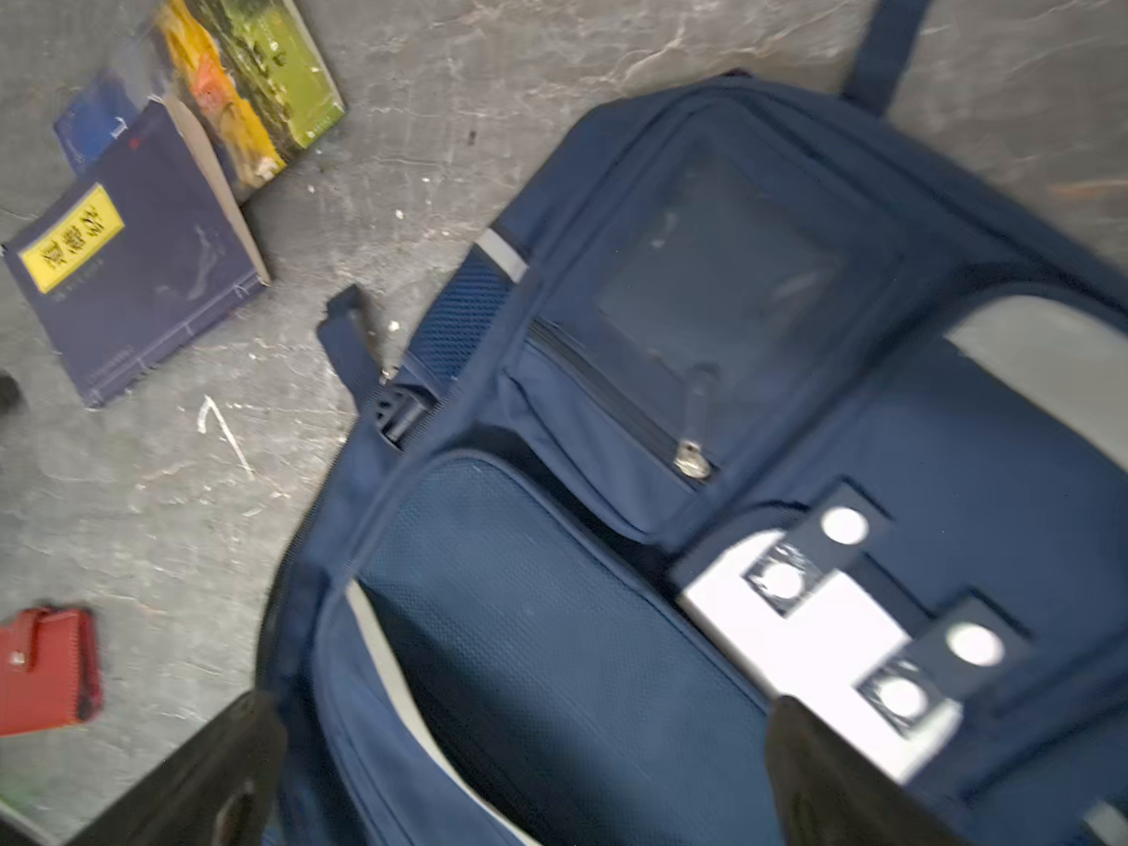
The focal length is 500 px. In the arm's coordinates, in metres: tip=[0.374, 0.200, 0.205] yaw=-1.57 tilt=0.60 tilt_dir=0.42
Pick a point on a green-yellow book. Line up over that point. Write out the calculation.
Green-yellow book: pixel (250, 82)
Going straight down, the gripper lands at: (599, 574)
Error right in the image: about -0.242 m
Error up in the image: about 0.297 m
Image right, in the arm's axes = (cos(yaw), sin(yaw)) = (cos(-1.57), sin(-1.57)) = (0.001, -1.000)
Image up, in the arm's axes = (-sin(yaw), cos(yaw)) = (1.000, 0.001)
Move = error right * image right + error up * image up = -0.242 * (0.001, -1.000) + 0.297 * (1.000, 0.001) = (0.297, 0.242) m
Target = tip + move = (0.374, 0.200) + (0.297, 0.242) = (0.671, 0.442) m
Distance to move = sqrt(0.297^2 + 0.242^2) = 0.383 m
Lined up to begin with (within 0.02 m)? 0.383 >= 0.02, so no
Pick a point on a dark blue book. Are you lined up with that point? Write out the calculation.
Dark blue book: pixel (142, 257)
Going straight down, the gripper lands at: (599, 574)
Error right in the image: about -0.323 m
Error up in the image: about 0.186 m
Image right, in the arm's axes = (cos(yaw), sin(yaw)) = (cos(-1.57), sin(-1.57)) = (0.001, -1.000)
Image up, in the arm's axes = (-sin(yaw), cos(yaw)) = (1.000, 0.001)
Move = error right * image right + error up * image up = -0.323 * (0.001, -1.000) + 0.186 * (1.000, 0.001) = (0.186, 0.323) m
Target = tip + move = (0.374, 0.200) + (0.186, 0.323) = (0.560, 0.523) m
Distance to move = sqrt(0.186^2 + 0.323^2) = 0.373 m
Lined up (within 0.02 m)? 0.373 >= 0.02, so no
